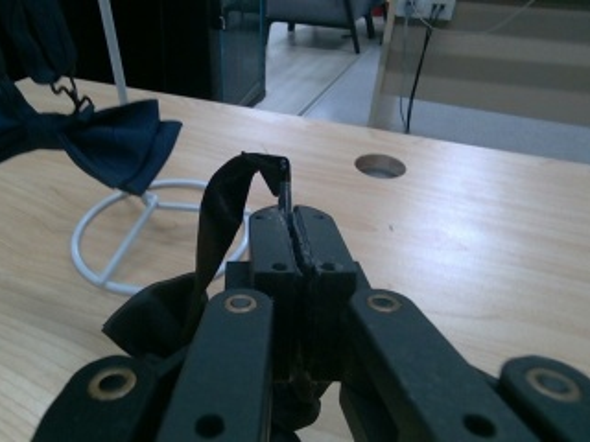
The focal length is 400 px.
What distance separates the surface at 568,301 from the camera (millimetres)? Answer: 276 millimetres
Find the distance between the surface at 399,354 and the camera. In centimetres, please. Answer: 6.1 centimetres
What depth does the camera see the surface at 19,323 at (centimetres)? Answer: 22.8 centimetres
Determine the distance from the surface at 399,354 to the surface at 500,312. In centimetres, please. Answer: 23.6 centimetres
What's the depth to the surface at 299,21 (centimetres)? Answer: 293.3 centimetres
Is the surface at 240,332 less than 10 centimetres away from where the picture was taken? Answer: Yes
